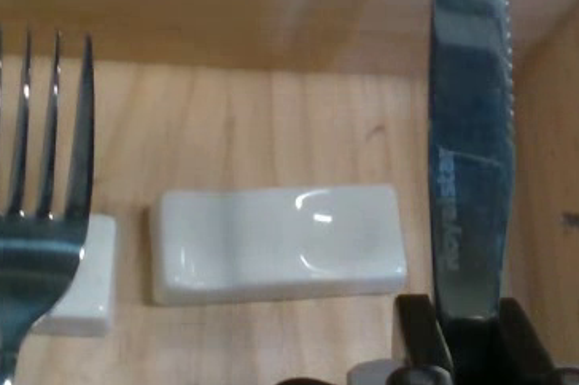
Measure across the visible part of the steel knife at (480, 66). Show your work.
Real span ~ 1.4 cm
Edge pixels: (430, 66), (511, 66)
Apparent span = 511 - 430 = 81 px
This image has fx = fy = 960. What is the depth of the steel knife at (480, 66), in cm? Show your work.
Distance = focal length * real span / apparent span = 960 * 1.4 / 81 = 16.6 cm
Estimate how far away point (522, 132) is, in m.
0.324
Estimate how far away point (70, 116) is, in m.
0.287
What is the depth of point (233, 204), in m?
0.284
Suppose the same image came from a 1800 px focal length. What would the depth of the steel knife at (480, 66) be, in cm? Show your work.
Distance = focal length * real span / apparent span = 1800 * 1.4 / 81 = 31.1 cm
